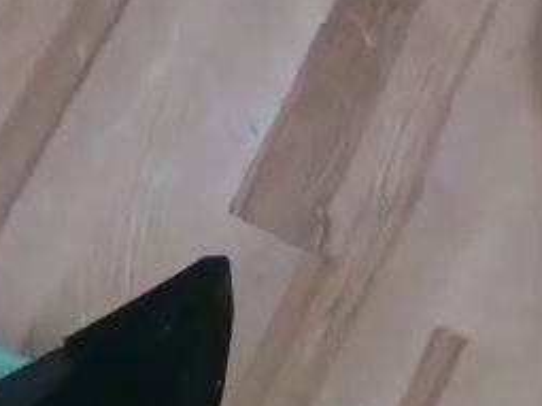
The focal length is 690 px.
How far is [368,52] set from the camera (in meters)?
0.268

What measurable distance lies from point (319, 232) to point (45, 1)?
13.6 cm

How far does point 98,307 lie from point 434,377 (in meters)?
0.127

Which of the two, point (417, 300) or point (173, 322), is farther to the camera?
point (417, 300)

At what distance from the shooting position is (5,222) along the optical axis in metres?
0.260

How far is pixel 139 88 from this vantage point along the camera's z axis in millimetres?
265

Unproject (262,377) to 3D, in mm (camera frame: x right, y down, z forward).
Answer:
(-2, 64, 257)

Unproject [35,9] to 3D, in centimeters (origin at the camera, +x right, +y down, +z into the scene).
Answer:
(-8.8, -7.3, 26.6)

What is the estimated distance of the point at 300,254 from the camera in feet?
0.858

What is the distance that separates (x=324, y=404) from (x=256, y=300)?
0.151 feet

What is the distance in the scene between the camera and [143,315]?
0.086 m

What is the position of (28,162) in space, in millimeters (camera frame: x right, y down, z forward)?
(-87, -15, 262)

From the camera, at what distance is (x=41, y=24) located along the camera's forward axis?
0.872 ft

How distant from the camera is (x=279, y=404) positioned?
25.7 cm

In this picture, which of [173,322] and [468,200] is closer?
[173,322]

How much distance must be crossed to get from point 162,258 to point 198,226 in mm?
17

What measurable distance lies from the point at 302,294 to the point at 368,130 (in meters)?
0.068

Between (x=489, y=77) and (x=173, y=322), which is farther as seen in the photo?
(x=489, y=77)

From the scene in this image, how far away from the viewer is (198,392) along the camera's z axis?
9.1cm

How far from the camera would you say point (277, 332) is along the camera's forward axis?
25.9 cm
